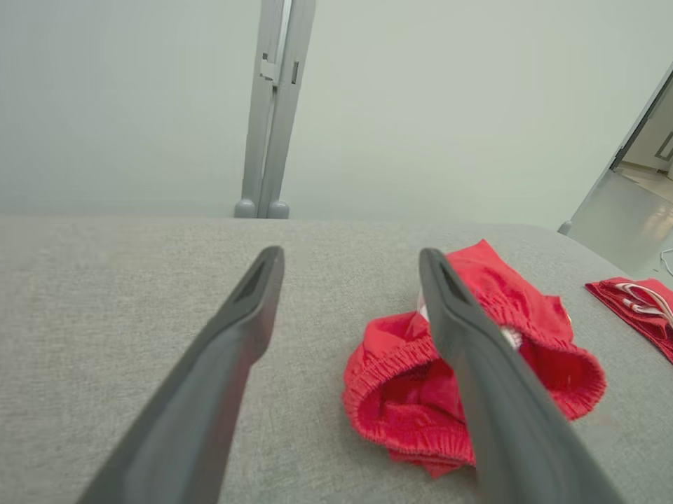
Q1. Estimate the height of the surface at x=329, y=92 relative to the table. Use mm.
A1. 101

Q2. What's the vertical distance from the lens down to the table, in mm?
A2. 187

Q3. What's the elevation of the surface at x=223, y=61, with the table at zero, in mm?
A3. 115

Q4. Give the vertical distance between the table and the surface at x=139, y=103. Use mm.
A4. 33

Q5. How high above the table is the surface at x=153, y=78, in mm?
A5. 72

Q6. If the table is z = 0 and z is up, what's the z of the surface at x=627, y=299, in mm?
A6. 16

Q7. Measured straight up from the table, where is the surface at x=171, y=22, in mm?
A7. 151

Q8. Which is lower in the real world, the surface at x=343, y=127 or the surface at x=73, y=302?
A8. surface at x=73, y=302

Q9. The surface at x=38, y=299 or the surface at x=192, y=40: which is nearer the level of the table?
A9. surface at x=38, y=299

